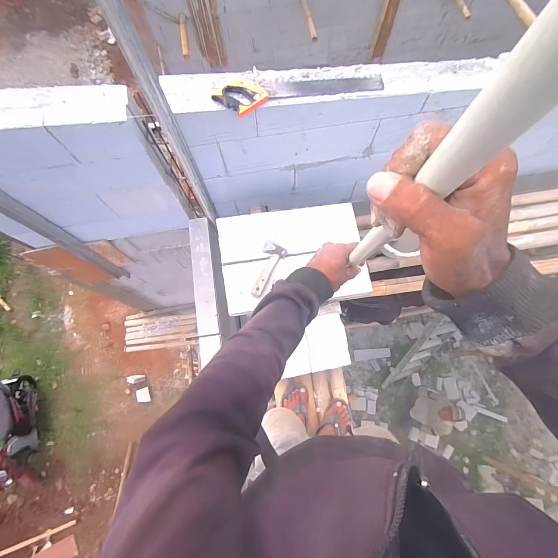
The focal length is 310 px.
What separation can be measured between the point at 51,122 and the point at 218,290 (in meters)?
0.862

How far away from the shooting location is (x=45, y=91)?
0.947m

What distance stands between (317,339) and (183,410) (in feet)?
3.023

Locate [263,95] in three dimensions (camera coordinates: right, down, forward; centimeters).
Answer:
(-4.8, -57.4, 97.5)

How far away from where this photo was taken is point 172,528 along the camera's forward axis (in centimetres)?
20.7

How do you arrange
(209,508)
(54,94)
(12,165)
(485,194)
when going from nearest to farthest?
(485,194) < (209,508) < (54,94) < (12,165)

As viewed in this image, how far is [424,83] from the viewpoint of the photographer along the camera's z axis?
1068 mm

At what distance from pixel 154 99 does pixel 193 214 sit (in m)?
0.737

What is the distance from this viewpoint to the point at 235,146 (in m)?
1.161

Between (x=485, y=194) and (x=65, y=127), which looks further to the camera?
(x=65, y=127)

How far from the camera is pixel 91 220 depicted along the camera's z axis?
147.9cm

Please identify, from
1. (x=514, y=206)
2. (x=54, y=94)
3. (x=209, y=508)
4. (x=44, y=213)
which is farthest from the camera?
(x=514, y=206)

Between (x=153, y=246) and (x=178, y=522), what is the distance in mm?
1762

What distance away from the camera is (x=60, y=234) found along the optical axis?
1.503 meters

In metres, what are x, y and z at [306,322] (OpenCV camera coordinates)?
(0.038, 0.061, 0.436)

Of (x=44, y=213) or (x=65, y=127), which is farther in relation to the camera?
(x=44, y=213)

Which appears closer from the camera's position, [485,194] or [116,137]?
[485,194]

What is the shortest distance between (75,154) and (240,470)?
1159 mm

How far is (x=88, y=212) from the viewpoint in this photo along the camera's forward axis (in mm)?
1394

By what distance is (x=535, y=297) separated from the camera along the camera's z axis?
0.191 m

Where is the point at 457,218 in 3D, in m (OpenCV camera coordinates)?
(0.093, -0.032, 0.163)

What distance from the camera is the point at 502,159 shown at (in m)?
0.166

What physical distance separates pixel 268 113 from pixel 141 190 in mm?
698
